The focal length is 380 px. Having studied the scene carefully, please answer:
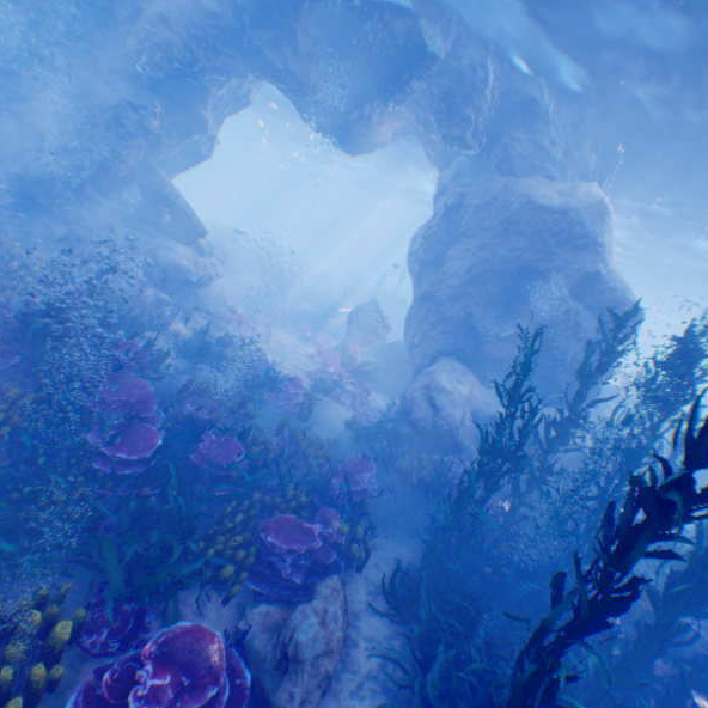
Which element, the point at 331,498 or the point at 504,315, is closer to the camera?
the point at 331,498

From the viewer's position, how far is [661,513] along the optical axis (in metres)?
3.85

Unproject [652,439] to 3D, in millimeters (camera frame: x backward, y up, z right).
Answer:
(-7377, -1678, 5832)

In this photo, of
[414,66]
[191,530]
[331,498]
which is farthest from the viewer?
[414,66]

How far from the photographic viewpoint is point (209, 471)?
816cm

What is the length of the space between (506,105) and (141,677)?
54.1 ft

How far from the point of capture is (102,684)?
4380mm

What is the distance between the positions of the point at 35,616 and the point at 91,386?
375cm

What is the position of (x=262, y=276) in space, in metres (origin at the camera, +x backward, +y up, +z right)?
(-28.54, 5.67, -6.75)

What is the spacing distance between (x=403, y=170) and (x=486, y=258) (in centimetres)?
2156

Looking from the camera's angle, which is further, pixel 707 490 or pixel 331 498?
pixel 331 498

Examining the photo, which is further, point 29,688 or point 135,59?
point 135,59

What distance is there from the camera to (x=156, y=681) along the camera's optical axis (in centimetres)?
419

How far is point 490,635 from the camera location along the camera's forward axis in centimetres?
659

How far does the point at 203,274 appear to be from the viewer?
16256 millimetres

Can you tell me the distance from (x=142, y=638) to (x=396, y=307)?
34.1 meters

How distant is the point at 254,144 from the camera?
166 ft

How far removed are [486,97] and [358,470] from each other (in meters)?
12.2

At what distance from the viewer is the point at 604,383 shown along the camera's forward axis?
7450mm

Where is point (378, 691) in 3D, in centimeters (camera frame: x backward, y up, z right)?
(-575, -519, 38)

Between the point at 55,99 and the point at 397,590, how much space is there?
18562 millimetres

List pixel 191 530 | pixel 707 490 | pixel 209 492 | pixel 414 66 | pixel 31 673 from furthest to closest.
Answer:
pixel 414 66
pixel 209 492
pixel 191 530
pixel 31 673
pixel 707 490

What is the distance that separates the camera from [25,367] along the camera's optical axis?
6.85m
